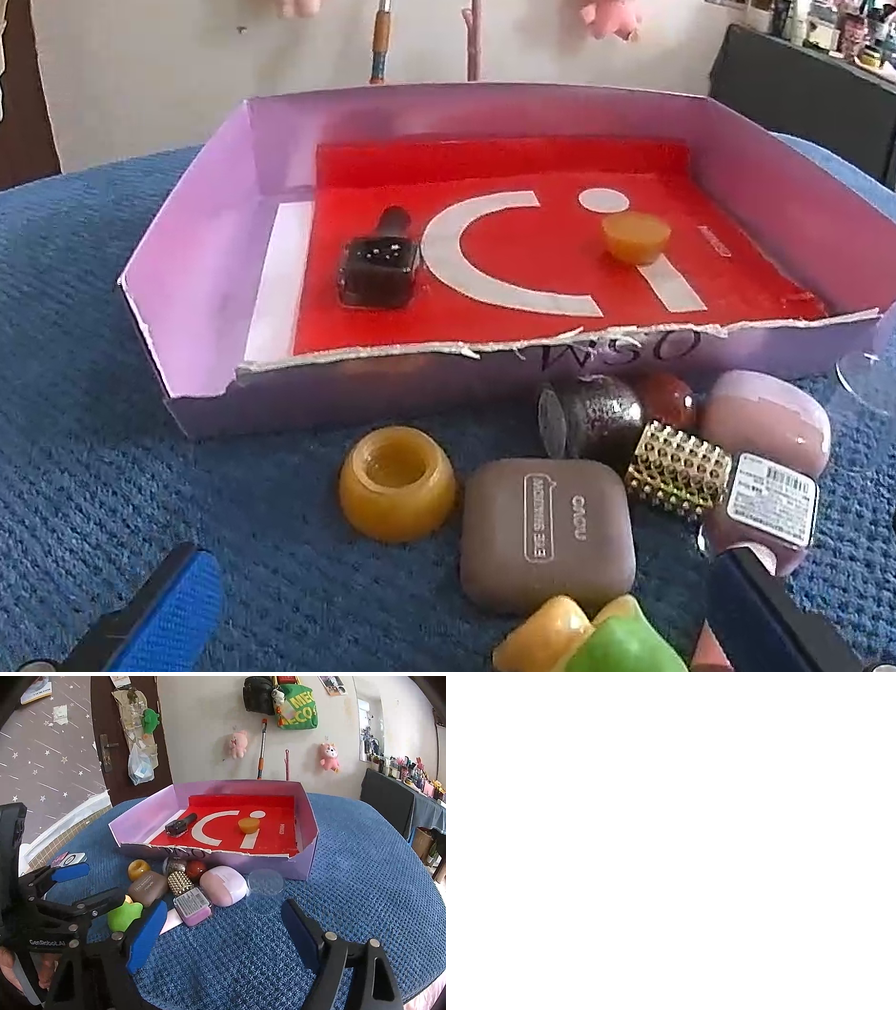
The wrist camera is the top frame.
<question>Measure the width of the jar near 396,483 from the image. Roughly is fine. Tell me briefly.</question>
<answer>0.04 m wide.</answer>
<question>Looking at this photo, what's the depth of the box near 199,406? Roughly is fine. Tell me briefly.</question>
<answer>Its depth is about 0.18 m.</answer>
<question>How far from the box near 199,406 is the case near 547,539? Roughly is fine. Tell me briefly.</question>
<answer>About 0.12 m, straight-line.</answer>
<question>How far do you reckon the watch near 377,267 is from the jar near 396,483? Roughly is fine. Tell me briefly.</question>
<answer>Around 0.11 m, point to point.</answer>
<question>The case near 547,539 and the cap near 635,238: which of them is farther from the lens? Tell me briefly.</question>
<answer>The cap, I'd say.</answer>
